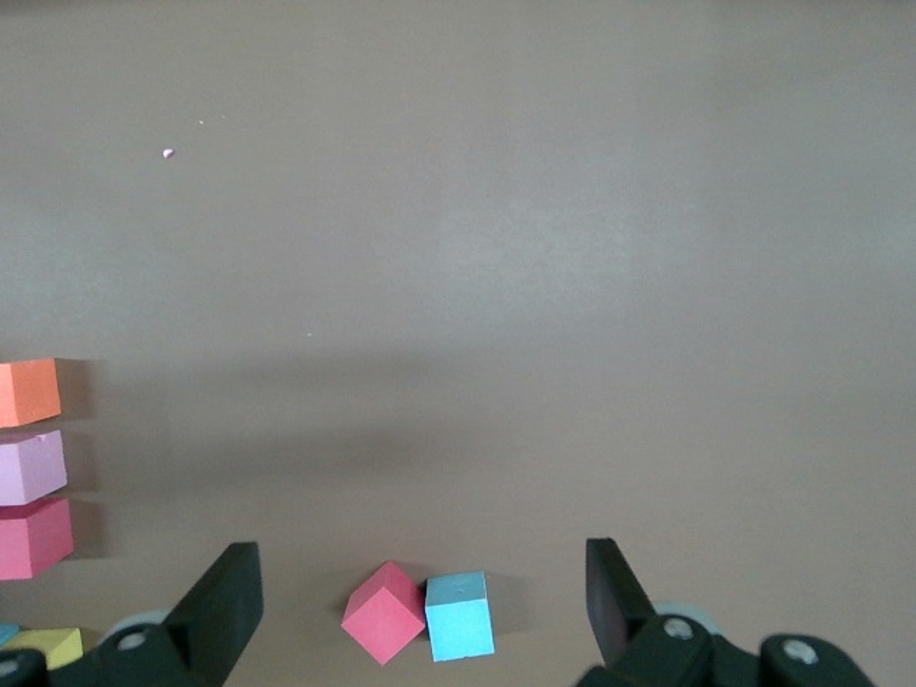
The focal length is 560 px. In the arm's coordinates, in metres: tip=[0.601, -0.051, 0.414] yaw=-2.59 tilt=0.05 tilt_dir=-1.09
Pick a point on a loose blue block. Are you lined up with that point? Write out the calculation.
Loose blue block: at (458, 617)
Where the gripper would land: (446, 375)
Offset right in the picture ~ 0.009 m
Offset up in the picture ~ -0.235 m
Picture right, in the arm's axes = (cos(yaw), sin(yaw)) = (cos(-2.59), sin(-2.59)) = (-0.852, -0.524)
Picture up, in the arm's axes = (-sin(yaw), cos(yaw)) = (0.524, -0.852)
Move = offset right * picture right + offset up * picture up = 0.009 * (-0.852, -0.524) + (-0.235) * (0.524, -0.852) = (-0.131, 0.196) m
Target = tip + move = (0.601, -0.051) + (-0.131, 0.196) = (0.470, 0.145) m
Length of the move = sqrt((-0.131)**2 + 0.196**2) = 0.236 m
Lined up (within 0.02 m)? 0.236 >= 0.02, so no
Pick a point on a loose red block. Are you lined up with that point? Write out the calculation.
Loose red block: at (382, 611)
Where the gripper would land: (446, 375)
Offset right in the picture ~ -0.065 m
Offset up in the picture ~ -0.225 m
Picture right, in the arm's axes = (cos(yaw), sin(yaw)) = (cos(-2.59), sin(-2.59)) = (-0.852, -0.524)
Picture up, in the arm's axes = (-sin(yaw), cos(yaw)) = (0.524, -0.852)
Move = offset right * picture right + offset up * picture up = -0.065 * (-0.852, -0.524) + (-0.225) * (0.524, -0.852) = (-0.063, 0.226) m
Target = tip + move = (0.601, -0.051) + (-0.063, 0.226) = (0.538, 0.175) m
Length of the move = sqrt((-0.063)**2 + 0.226**2) = 0.235 m
Lined up (within 0.02 m)? 0.235 >= 0.02, so no
